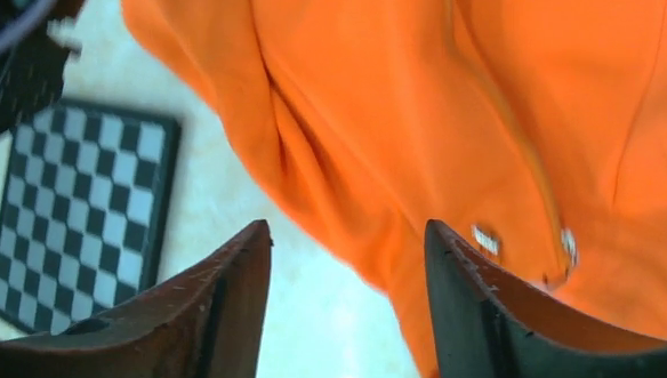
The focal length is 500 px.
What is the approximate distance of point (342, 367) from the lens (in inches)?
17.83

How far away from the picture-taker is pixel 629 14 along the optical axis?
12.51 inches

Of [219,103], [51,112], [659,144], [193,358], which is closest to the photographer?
[193,358]

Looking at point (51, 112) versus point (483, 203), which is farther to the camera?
point (51, 112)

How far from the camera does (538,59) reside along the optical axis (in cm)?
35.2

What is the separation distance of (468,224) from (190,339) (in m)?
0.305

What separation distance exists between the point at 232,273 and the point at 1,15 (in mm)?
319

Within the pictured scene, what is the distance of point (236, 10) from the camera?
48.1 cm

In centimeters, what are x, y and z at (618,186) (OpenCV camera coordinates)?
(19.3, -0.1, 32.3)

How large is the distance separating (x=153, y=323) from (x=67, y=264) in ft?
2.073

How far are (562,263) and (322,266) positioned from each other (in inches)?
8.60

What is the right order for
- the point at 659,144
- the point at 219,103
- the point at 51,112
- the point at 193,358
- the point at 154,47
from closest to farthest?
the point at 193,358 < the point at 659,144 < the point at 219,103 < the point at 154,47 < the point at 51,112

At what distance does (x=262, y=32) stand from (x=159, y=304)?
1.412ft

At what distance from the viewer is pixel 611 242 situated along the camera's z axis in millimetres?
328

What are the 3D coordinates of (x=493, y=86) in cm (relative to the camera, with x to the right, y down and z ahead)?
(11.8, -7.5, 35.3)

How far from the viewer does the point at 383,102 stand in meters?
0.423

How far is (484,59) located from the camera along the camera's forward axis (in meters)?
0.376

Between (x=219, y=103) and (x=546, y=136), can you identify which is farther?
(x=219, y=103)

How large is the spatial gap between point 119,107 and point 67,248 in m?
0.189

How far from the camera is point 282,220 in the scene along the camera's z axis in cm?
48.6

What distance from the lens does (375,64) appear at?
43.0cm

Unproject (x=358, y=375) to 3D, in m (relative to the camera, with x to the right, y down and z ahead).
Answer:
(0.022, 0.164, 0.444)

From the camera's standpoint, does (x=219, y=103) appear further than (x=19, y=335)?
No
